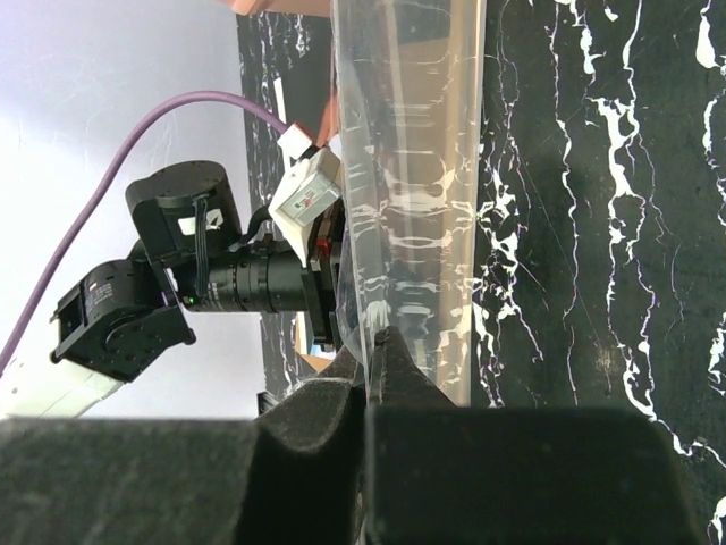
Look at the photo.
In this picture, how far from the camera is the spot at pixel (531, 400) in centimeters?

36.0 cm

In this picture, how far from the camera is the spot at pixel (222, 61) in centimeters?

88.3 cm

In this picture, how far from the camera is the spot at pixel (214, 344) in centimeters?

87.8 cm

